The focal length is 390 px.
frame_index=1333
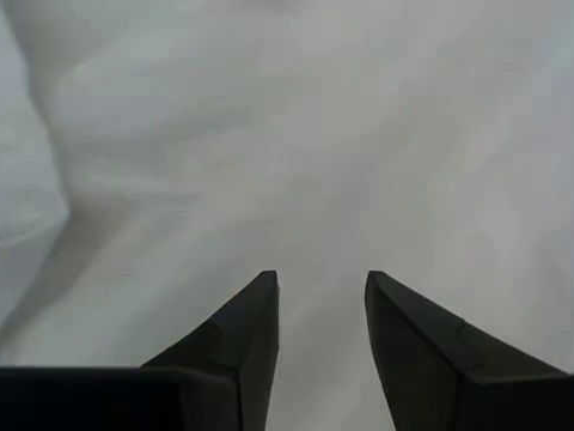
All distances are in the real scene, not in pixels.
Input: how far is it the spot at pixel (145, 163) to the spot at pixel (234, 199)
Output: roughly 39mm
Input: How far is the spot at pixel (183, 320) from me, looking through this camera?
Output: roughly 142mm
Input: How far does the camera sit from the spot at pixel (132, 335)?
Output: roughly 140mm
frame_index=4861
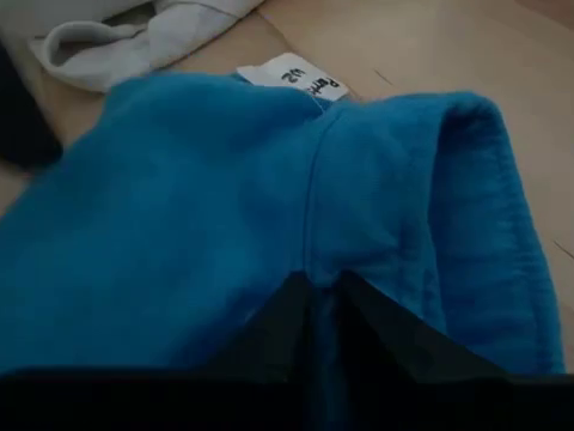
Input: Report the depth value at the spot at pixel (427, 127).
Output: roughly 116mm
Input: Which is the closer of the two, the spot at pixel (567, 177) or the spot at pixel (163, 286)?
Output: the spot at pixel (163, 286)
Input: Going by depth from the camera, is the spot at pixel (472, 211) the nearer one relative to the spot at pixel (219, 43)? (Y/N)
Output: Y
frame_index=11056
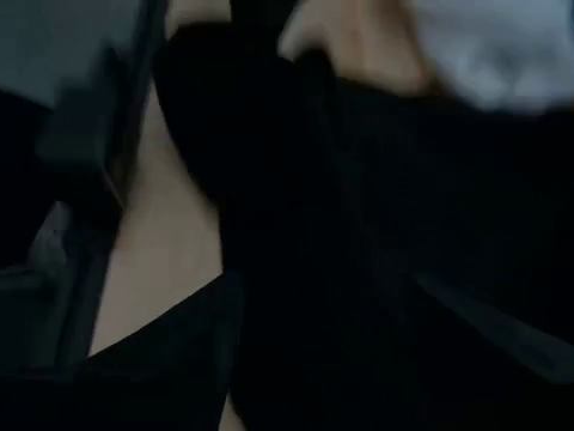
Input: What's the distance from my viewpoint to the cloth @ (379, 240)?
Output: roughly 220mm
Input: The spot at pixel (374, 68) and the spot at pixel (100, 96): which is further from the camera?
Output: the spot at pixel (374, 68)
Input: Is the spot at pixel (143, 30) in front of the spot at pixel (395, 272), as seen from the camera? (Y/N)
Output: N
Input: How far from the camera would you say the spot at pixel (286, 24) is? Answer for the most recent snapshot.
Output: roughly 263mm
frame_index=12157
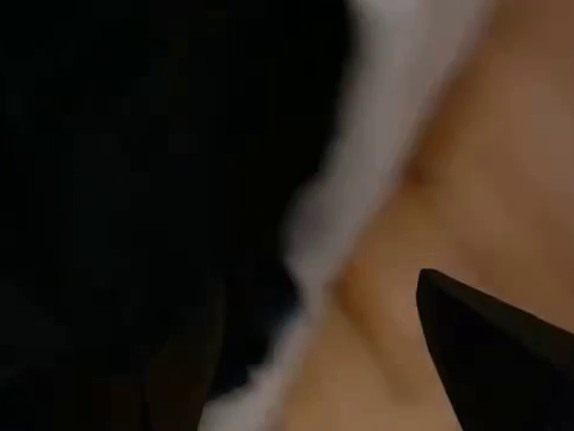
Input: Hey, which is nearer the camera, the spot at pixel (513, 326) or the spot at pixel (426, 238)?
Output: the spot at pixel (513, 326)
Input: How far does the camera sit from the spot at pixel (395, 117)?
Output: roughly 151mm
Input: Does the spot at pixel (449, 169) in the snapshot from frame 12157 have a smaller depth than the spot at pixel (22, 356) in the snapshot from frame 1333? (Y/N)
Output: N
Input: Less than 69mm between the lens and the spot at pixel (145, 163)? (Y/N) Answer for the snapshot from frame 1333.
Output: N
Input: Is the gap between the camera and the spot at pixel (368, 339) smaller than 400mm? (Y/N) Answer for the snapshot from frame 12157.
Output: Y
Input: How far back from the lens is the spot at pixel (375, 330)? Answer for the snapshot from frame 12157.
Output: roughly 192mm
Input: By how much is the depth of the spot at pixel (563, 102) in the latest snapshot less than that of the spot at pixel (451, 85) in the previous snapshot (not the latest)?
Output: 147mm
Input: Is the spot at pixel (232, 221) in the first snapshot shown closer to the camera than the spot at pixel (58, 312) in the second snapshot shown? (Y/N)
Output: N
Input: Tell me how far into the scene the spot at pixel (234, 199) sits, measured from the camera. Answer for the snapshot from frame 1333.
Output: roughly 151mm
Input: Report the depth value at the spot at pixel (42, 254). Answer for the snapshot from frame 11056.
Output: roughly 182mm
